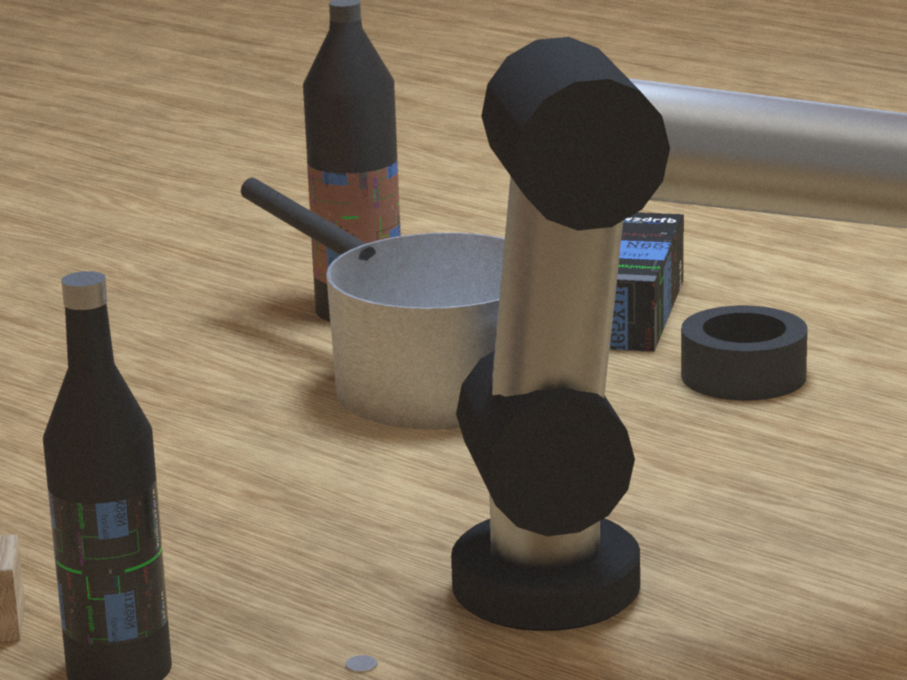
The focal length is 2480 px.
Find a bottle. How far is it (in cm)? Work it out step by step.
Location: (350, 140)
Opposite edges: (305, 123), (395, 119)
Apparent size = sqrt((395 - 305)**2 + (123 - 119)**2) = 90 px
Real size ~ 8.7 cm
Depth = focal length * real size / apparent size = 2480 * 8.7 / 90 = 239.7 cm
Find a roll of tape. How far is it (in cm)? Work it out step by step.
Location: (744, 352)
Opposite edges: (681, 352), (806, 352)
Apparent size = 806 - 681 = 125 px
Real size ~ 11.2 cm
Depth = focal length * real size / apparent size = 2480 * 11.2 / 125 = 222.2 cm
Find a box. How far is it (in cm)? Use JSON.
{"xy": [647, 279], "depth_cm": 230.7}
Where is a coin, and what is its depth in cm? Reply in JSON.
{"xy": [361, 663], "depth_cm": 178.4}
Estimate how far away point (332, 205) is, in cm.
237.9
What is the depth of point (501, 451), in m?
1.773
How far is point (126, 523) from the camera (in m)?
1.714
